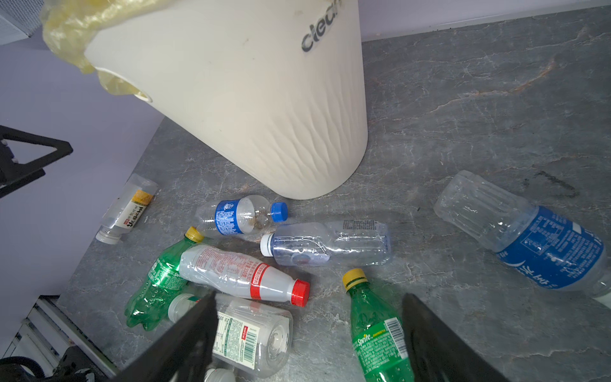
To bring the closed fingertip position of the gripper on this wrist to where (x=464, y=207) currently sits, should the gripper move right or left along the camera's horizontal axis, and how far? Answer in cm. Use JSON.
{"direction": "right", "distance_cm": 17.1}

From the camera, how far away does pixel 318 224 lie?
0.964 ft

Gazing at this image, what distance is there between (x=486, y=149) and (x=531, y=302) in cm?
18.0

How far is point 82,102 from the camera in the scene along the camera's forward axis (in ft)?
1.799

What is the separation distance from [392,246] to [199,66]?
0.939ft

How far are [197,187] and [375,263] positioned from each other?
16.22 inches

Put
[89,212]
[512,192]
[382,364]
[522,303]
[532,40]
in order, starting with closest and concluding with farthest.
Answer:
[382,364], [522,303], [512,192], [532,40], [89,212]

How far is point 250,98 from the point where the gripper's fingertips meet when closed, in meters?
0.143

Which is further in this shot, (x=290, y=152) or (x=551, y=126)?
(x=551, y=126)

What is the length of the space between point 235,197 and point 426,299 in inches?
13.88

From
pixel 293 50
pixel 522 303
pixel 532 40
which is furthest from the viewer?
pixel 532 40

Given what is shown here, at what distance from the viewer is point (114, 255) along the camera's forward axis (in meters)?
0.496

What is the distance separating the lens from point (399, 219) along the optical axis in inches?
12.03

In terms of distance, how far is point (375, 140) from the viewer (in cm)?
37.0

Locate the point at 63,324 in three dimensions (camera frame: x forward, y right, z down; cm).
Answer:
(46.3, -53.1, 28.3)

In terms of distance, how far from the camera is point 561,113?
287mm

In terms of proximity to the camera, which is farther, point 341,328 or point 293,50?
point 341,328

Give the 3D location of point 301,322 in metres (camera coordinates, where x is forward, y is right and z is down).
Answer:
(0.298, -0.011, 0.180)

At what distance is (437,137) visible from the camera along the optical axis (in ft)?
1.094

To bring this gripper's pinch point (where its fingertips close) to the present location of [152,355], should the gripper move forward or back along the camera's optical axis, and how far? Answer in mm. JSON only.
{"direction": "back", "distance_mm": 32}

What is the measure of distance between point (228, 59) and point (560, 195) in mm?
379

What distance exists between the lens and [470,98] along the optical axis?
0.340 meters

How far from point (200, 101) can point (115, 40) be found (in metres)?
0.054

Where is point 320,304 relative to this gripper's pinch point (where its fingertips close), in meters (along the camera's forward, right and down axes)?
(0.204, 0.017, 0.106)

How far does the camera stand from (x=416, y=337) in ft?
0.266

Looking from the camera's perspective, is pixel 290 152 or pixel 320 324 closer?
pixel 290 152

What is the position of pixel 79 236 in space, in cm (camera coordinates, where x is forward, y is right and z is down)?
(55.1, -59.1, 12.7)
